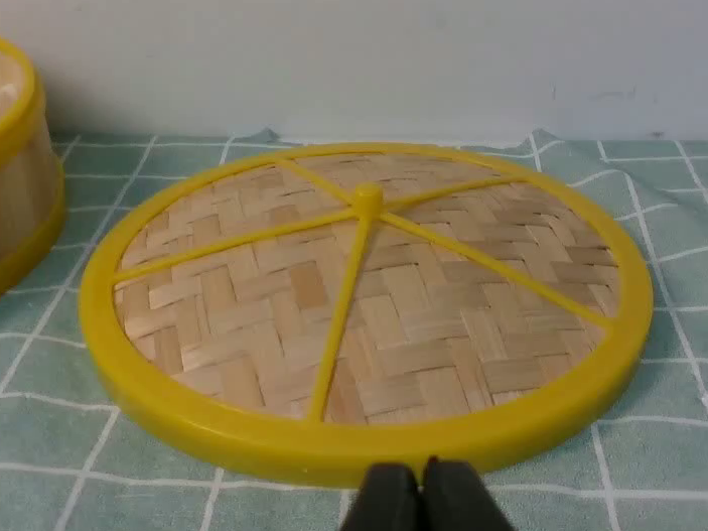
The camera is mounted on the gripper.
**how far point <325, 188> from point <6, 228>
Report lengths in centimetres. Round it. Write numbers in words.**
Fourteen centimetres

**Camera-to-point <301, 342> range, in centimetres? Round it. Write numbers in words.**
Thirty-four centimetres

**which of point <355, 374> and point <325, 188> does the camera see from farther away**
Point <325, 188>

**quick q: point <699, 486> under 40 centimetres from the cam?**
Yes

